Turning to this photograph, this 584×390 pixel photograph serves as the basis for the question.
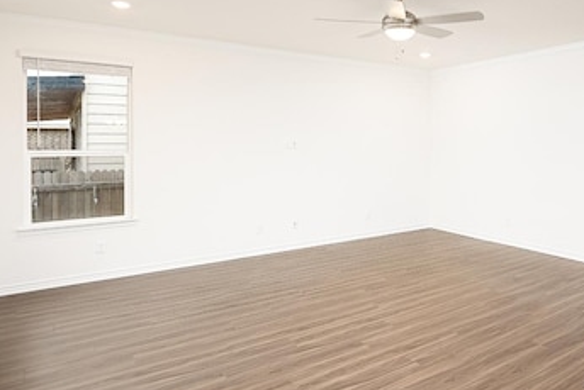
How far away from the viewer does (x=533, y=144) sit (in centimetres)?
560

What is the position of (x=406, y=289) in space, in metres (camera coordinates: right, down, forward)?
(1.21, 0.96, 4.58)

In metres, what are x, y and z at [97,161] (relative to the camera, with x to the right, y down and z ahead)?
(-2.04, -0.41, 5.50)

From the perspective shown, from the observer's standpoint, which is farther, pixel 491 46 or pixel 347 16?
pixel 491 46

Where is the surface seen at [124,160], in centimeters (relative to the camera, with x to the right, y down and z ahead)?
(-180, -44, 559)

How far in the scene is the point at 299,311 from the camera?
4215 mm

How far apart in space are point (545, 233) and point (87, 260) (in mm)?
5512

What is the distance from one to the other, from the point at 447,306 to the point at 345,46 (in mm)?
3487

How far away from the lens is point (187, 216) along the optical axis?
19.2 feet

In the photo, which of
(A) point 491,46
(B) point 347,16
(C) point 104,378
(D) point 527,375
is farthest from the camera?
(A) point 491,46

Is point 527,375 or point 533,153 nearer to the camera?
point 527,375

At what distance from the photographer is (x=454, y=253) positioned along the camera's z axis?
581 centimetres

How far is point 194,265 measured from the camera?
19.4 feet

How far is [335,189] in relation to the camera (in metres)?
6.75

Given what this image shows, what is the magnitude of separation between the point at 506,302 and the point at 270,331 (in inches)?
84.3

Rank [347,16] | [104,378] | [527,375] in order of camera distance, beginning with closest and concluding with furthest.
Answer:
[527,375] → [104,378] → [347,16]

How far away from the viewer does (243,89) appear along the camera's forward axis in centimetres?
598

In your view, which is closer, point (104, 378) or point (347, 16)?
point (104, 378)

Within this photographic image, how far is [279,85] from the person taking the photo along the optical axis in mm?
6173

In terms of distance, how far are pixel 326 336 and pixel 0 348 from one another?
235cm

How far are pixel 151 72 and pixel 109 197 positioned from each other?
4.90ft

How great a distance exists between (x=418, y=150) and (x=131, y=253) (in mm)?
4507

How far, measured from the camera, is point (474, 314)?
3.78 metres
